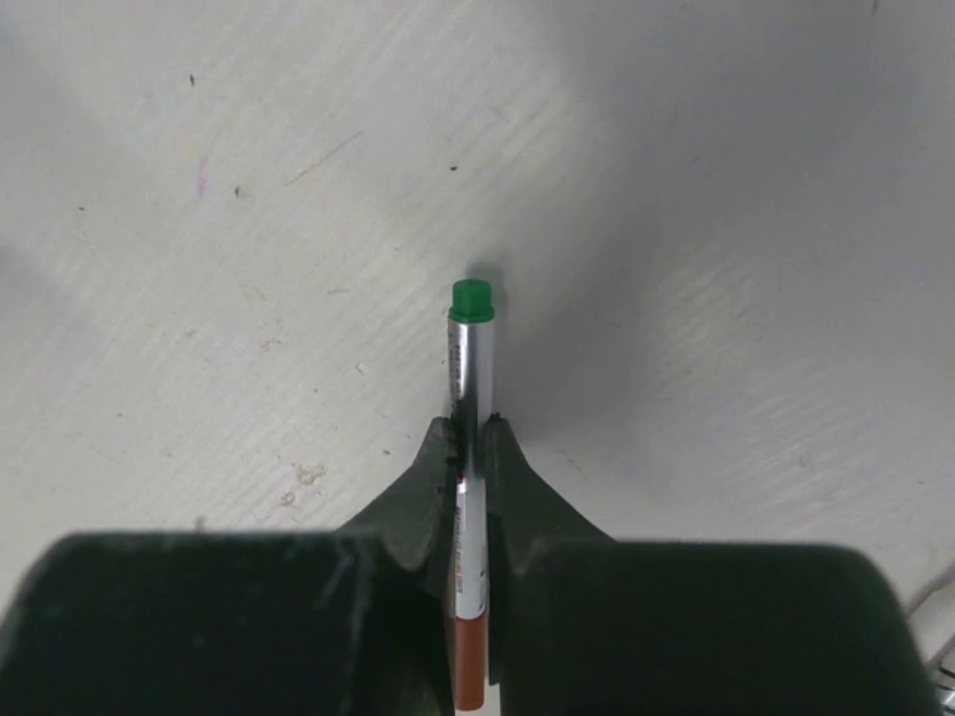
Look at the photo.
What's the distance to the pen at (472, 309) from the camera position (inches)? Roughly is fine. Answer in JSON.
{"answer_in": 5}
